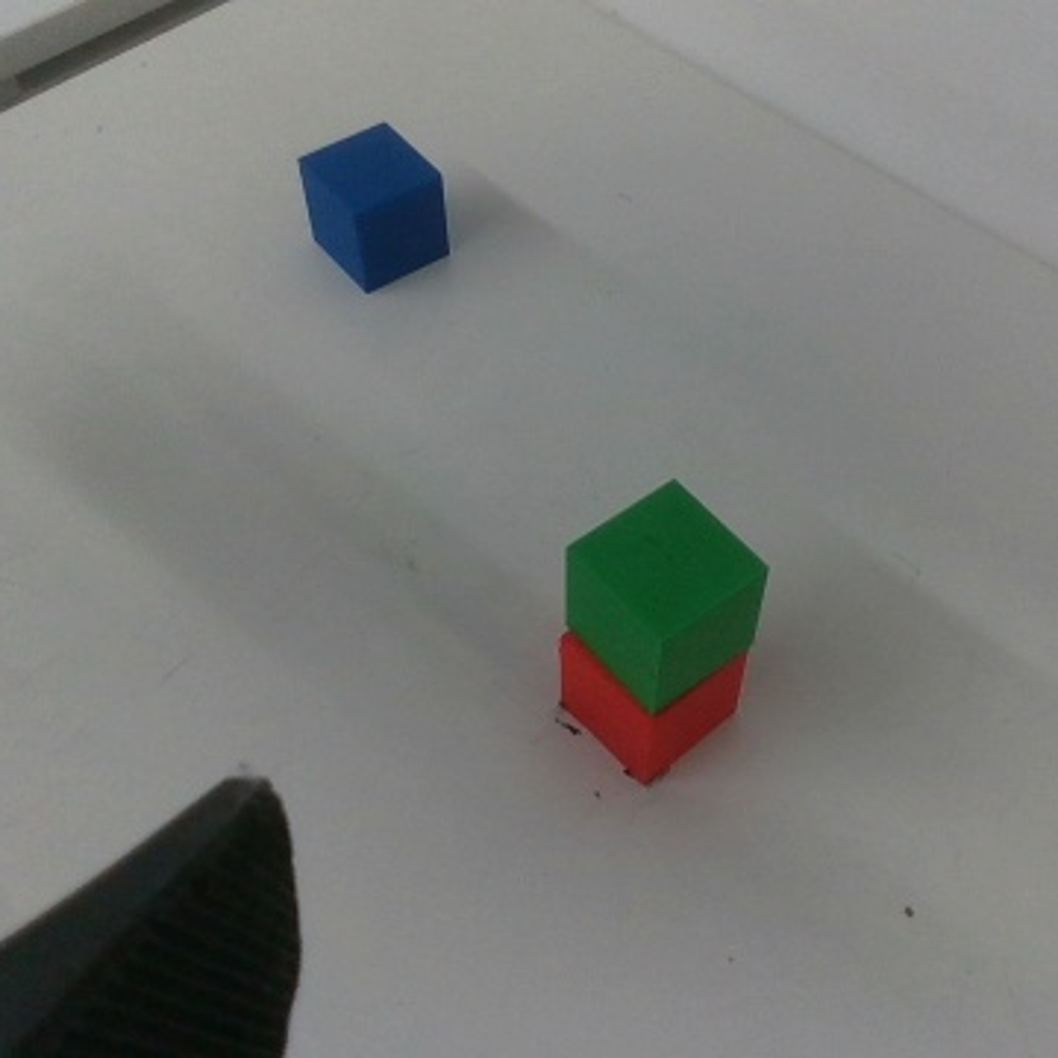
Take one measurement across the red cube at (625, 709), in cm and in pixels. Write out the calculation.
True size: about 6.3 cm
Edges: (561, 702), (722, 721)
Size in the image = sqrt((722 - 561)^2 + (721 - 702)^2) = 162 px
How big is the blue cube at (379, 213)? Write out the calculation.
True size: about 6.8 cm
Edges: (347, 139), (406, 273)
Size in the image = sqrt((406 - 347)^2 + (273 - 139)^2) = 146 px
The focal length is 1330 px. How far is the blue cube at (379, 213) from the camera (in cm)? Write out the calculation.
Depth = focal length * true size / size in the image = 1330 * 6.8 / 146 = 61.9 cm
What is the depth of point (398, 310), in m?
0.65
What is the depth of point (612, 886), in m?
0.49
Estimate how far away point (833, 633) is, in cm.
55.5
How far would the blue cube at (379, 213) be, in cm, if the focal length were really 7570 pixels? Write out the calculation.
Depth = focal length * true size / size in the image = 7570 * 6.8 / 146 = 352.6 cm
